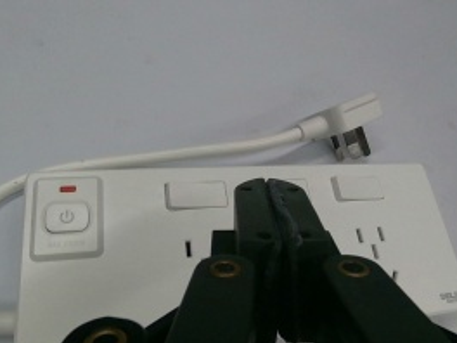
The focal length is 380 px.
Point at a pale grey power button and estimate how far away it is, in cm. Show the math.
Position in the image: (64, 215)
Opposite edges: (45, 218), (89, 218)
Apparent size = 89 - 45 = 44 px
Physical size ≈ 1.8 cm
Distance = focal length × physical size / apparent size = 380 × 1.8 / 44 = 15.5 cm
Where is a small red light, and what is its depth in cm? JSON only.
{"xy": [70, 189], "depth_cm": 16.9}
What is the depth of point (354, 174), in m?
0.206
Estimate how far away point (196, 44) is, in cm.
25.2
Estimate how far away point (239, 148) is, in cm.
20.5
